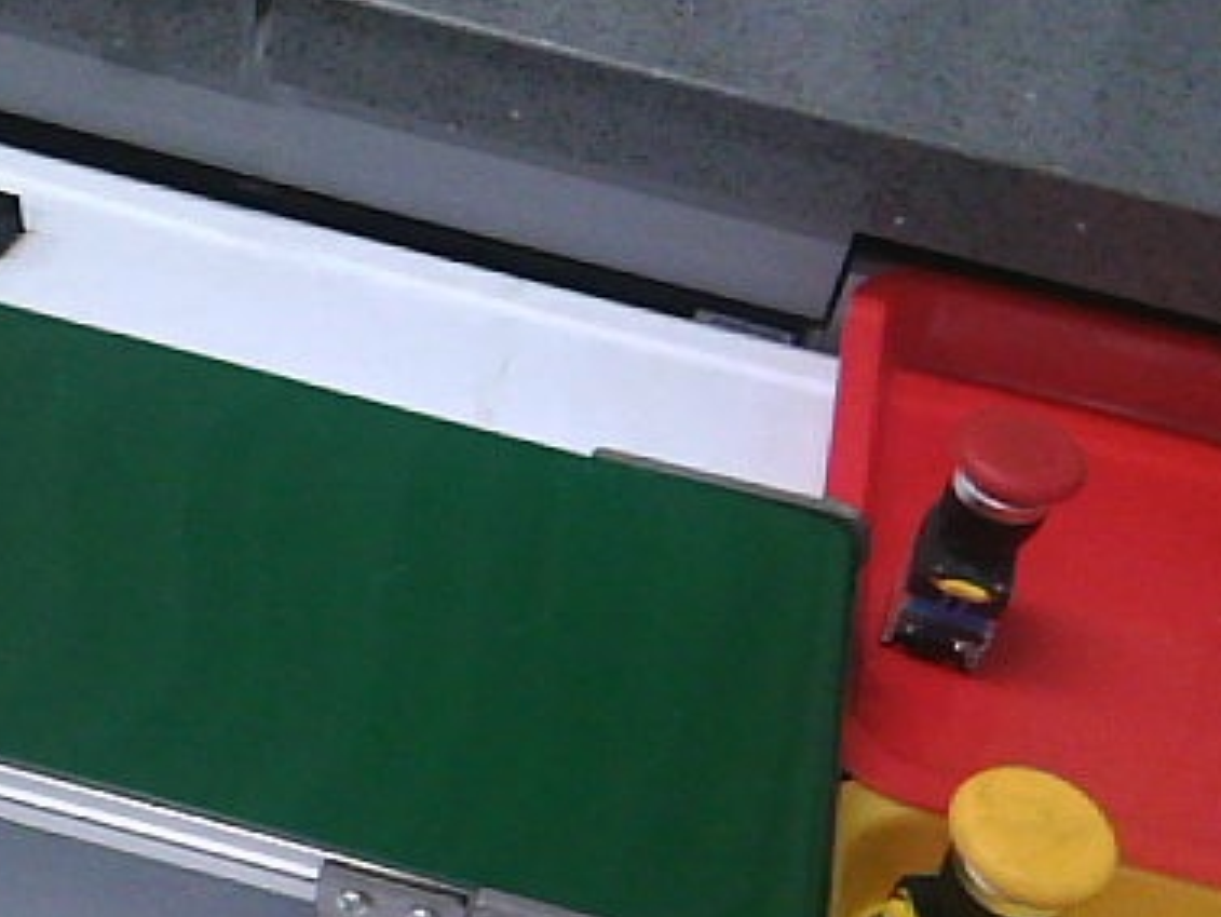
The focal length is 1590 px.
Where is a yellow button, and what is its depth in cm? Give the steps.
Location: (1031, 837)
Edges: (998, 770), (1068, 909)
Span in pixels = √((1068 − 998)² + (909 − 770)²) = 156 px
Physical span ≈ 3.5 cm
Depth = focal length × physical span / span in pixels = 1590 × 3.5 / 156 = 35.7 cm
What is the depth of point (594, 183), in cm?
58.5
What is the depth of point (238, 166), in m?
0.620
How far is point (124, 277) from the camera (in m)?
0.586
